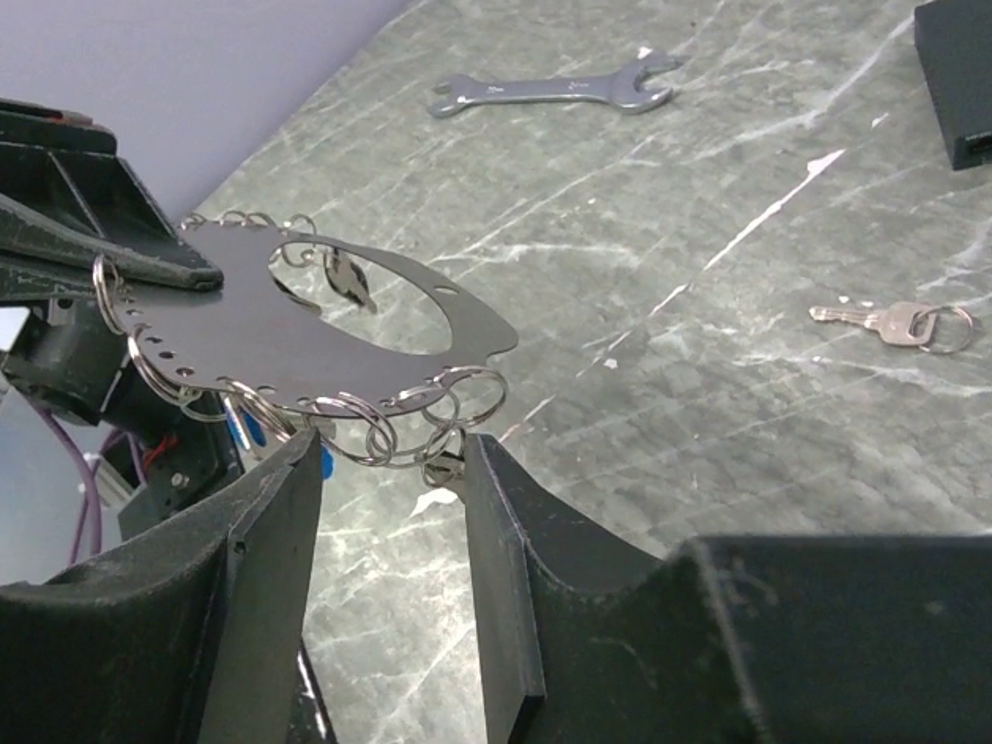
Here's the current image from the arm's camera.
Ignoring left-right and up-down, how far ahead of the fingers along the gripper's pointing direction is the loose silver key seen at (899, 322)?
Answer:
5.7 inches
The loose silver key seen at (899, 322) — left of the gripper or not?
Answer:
no
